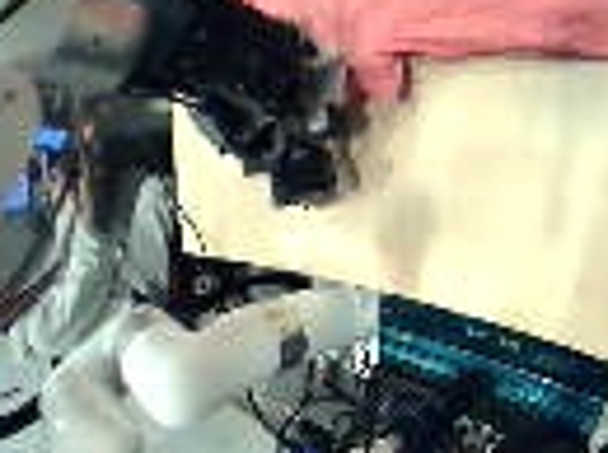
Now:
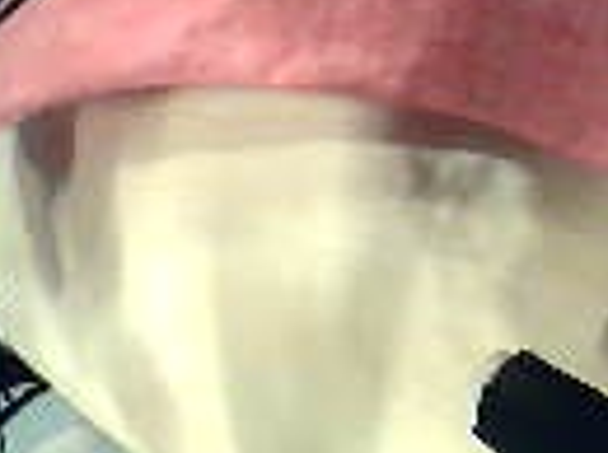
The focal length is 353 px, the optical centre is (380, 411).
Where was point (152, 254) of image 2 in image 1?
[457, 137]
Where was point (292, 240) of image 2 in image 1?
[549, 128]
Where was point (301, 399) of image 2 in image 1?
[548, 198]
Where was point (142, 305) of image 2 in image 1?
[440, 166]
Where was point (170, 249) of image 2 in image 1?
[473, 134]
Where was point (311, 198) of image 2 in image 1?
[557, 112]
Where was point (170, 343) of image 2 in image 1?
[460, 184]
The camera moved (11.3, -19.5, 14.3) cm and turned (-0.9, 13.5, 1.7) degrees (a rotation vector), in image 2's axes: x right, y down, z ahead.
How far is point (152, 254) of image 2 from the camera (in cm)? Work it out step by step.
In image 1: (457, 137)
Lens distortion: too large to triangulate
Estimated depth ~ 14.9 cm
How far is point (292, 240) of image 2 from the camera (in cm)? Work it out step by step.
In image 1: (549, 128)
Lens distortion: too large to triangulate
Estimated depth ~ 11.7 cm
